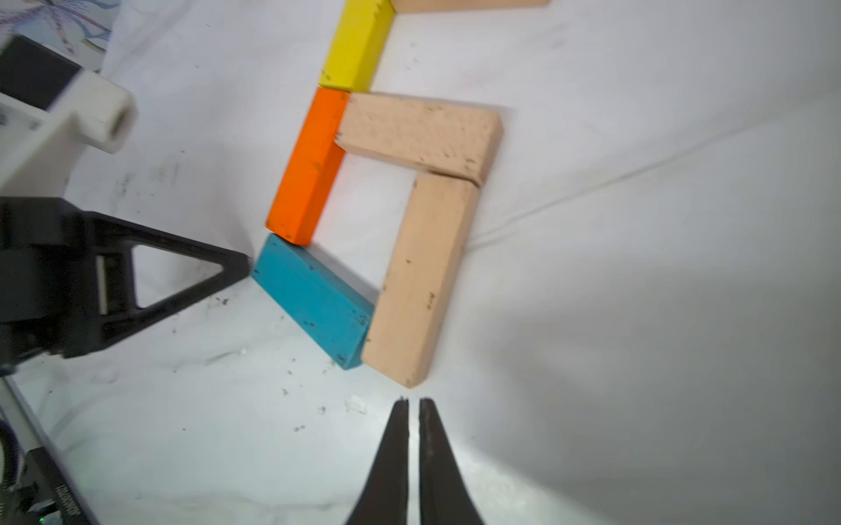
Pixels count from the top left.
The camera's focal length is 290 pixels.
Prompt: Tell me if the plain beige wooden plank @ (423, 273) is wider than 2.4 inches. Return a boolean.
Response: False

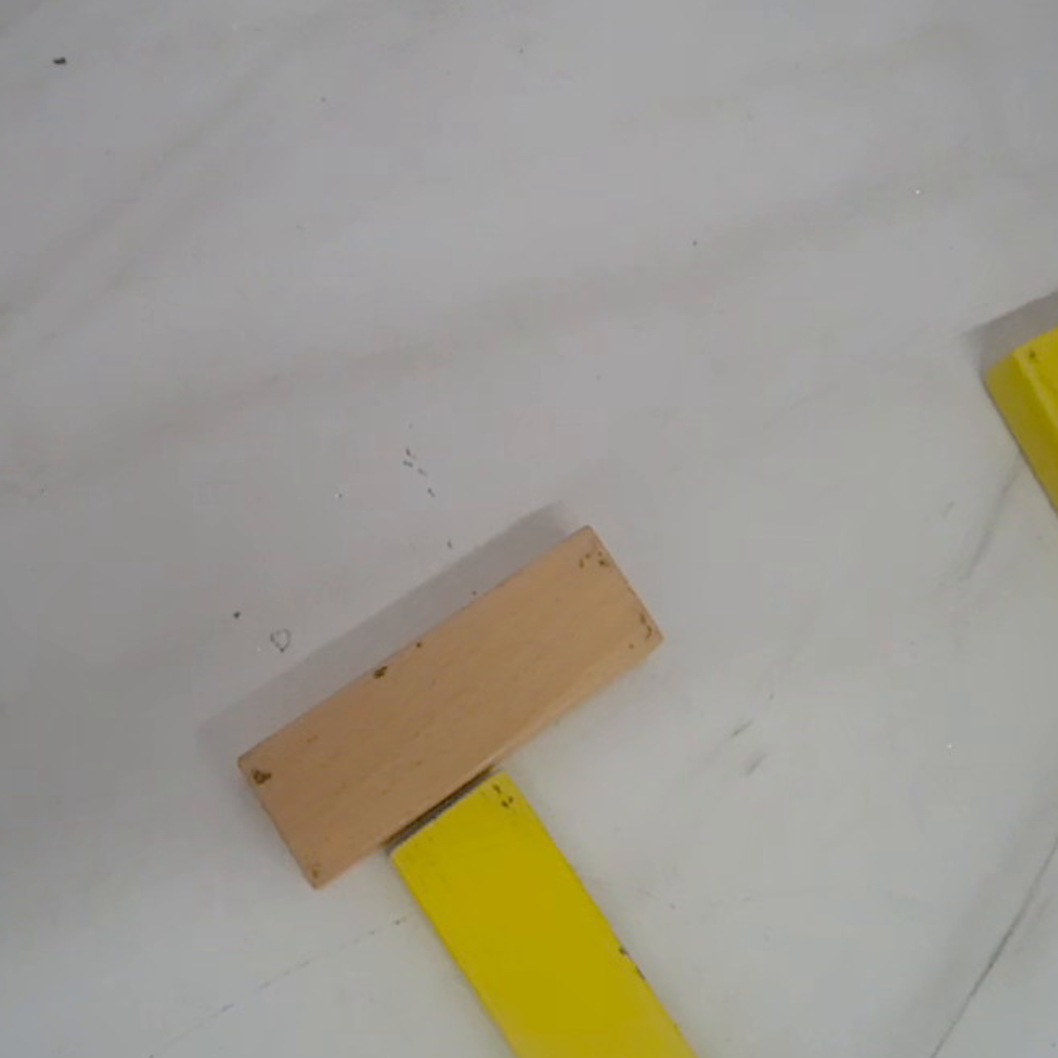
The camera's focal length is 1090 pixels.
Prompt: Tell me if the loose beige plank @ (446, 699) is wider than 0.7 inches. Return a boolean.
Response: True

